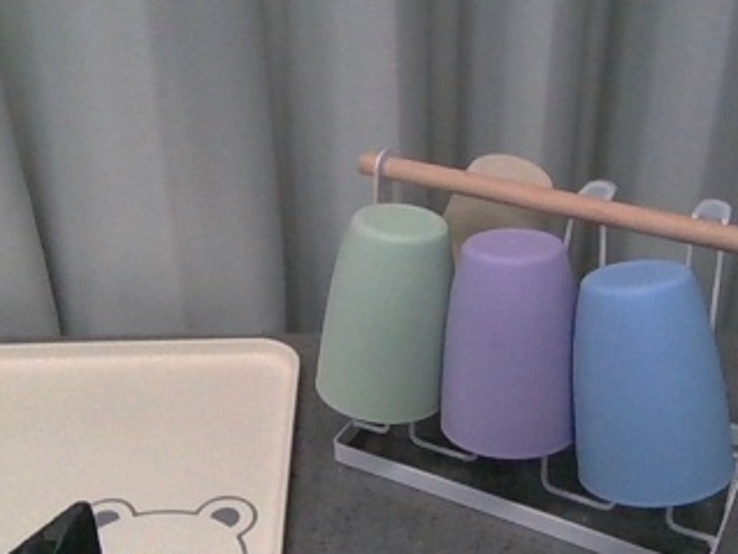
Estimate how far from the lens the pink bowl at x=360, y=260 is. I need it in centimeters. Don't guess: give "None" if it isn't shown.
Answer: None
How far off is point x=216, y=170 from whoever took this picture in centimeters?
Answer: 65.5 centimetres
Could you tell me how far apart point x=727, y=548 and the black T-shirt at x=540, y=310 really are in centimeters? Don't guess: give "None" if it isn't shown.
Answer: None
nearer the camera? point x=237, y=316 or point x=1, y=476
Answer: point x=1, y=476
